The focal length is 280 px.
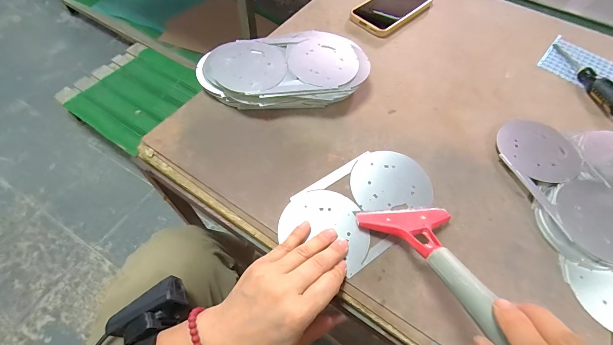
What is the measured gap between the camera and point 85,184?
122.9 centimetres

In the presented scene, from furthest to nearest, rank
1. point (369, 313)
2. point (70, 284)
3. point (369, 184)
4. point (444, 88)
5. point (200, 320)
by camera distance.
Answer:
point (70, 284)
point (444, 88)
point (369, 184)
point (369, 313)
point (200, 320)

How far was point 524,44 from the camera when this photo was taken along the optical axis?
1.595 feet

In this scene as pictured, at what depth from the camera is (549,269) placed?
298 millimetres

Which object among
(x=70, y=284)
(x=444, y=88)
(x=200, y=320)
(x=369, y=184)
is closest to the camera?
(x=200, y=320)

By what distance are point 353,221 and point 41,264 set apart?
4.299ft

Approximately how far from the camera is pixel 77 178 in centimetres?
124.7

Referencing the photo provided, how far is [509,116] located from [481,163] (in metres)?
0.104

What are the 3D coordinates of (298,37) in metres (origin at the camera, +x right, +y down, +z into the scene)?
(-0.012, -0.194, 0.410)

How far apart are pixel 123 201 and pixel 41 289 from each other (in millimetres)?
382

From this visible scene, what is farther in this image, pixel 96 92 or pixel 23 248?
pixel 96 92

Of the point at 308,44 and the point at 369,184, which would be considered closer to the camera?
the point at 369,184

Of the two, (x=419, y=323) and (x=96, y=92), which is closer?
(x=419, y=323)

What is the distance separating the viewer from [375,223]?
0.292 meters

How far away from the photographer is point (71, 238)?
1.055 m

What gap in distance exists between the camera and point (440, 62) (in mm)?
454

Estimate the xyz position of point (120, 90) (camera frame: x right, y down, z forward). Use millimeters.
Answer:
(-849, -377, 1302)

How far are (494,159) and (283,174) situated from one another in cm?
26.7

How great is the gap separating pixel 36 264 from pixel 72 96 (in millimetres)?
694

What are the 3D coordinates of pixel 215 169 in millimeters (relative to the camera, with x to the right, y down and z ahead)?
(-107, -4, 336)

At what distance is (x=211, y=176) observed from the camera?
33.1 cm

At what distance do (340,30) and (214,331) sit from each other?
17.98 inches

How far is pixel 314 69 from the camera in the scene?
14.88 inches
